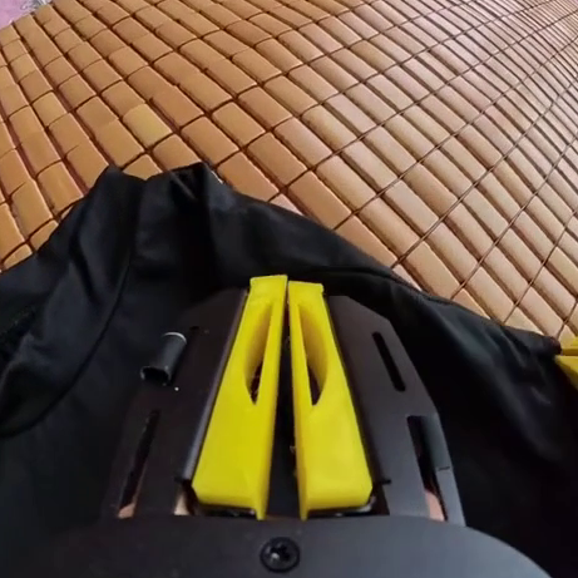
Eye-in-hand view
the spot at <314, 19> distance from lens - 26.1 cm
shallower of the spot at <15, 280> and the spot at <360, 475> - the spot at <360, 475>
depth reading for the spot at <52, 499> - 14.8 cm
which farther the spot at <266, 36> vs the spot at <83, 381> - the spot at <266, 36>
